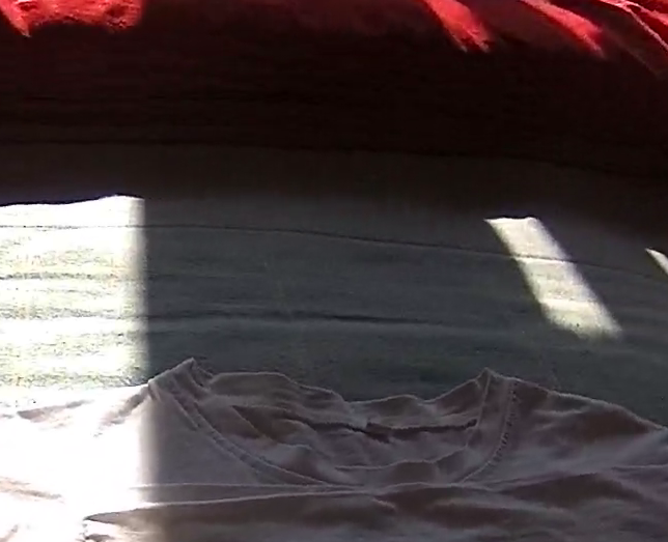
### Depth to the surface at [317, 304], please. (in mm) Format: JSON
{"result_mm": 490}

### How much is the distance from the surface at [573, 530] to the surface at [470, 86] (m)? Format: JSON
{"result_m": 0.489}

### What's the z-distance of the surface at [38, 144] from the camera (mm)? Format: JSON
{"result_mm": 617}

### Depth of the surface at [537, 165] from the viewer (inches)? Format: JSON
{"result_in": 30.7}

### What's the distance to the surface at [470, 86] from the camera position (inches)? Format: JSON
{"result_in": 29.0}

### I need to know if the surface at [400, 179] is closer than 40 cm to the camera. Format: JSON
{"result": false}

